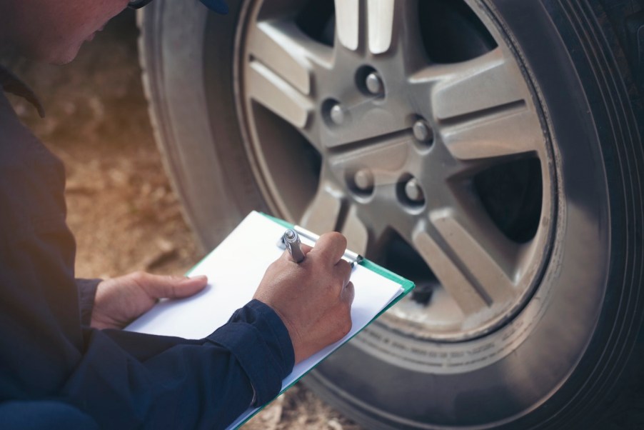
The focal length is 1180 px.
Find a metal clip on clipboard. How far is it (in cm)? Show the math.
Position in the image: (314, 238)
Edge pixels: (280, 237), (363, 259)
Size in the image = √((363 − 280)² + (259 − 237)²) = 86 px
Real size ≈ 8.3 cm
Distance = focal length × real size ÷ size in the image = 1180 × 8.3 ÷ 86 = 113.9 cm
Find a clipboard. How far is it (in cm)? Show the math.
Position in the image: (247, 280)
Edge pixels: (127, 327), (412, 282)
Size in the image = √((412 − 127)² + (327 − 282)²) = 289 px
Real size ≈ 28.3 cm
Distance = focal length × real size ÷ size in the image = 1180 × 28.3 ÷ 289 = 115.6 cm
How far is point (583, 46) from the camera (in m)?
0.974
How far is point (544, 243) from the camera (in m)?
1.078
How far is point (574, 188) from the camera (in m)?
1.021
